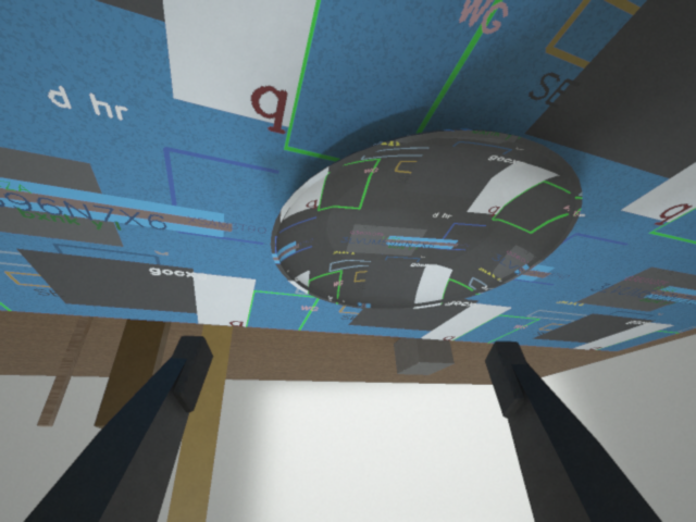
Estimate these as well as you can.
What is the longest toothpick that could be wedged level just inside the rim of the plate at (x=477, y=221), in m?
0.14

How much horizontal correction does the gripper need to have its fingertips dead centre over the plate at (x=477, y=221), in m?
0.05

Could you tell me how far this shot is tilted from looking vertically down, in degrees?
59

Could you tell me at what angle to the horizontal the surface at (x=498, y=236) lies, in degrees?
23

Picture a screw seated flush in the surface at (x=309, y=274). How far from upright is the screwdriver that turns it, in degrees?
35

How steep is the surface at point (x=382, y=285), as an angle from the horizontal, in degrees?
27

